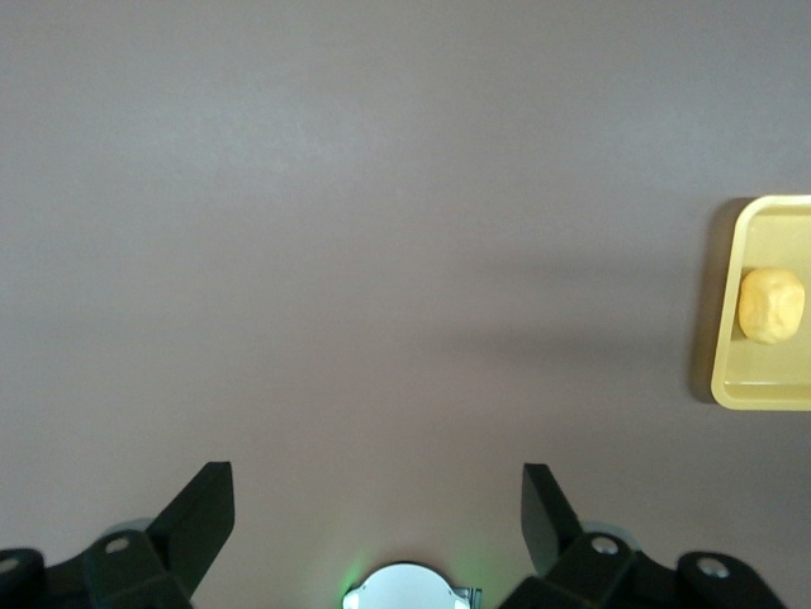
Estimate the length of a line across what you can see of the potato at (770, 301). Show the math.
Actual size ~ 8.7 cm
Edge pixels: (766, 342), (775, 269)
Size in the image = sqrt((775 - 766)**2 + (342 - 269)**2) = 74 px
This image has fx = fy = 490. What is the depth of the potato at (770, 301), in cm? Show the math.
Depth = focal length * actual size / size in the image = 490 * 8.7 / 74 = 57.6 cm
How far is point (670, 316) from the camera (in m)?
0.615
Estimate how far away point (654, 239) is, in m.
0.594
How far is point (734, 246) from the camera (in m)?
0.574
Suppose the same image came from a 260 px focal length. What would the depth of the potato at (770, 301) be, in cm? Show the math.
Depth = focal length * actual size / size in the image = 260 * 8.7 / 74 = 30.6 cm
